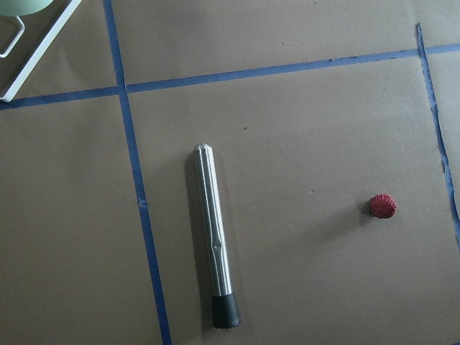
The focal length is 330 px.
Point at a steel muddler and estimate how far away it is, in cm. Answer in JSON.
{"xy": [214, 238], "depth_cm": 38.0}
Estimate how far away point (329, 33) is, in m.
0.44
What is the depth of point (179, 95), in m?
0.40
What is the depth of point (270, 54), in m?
0.42
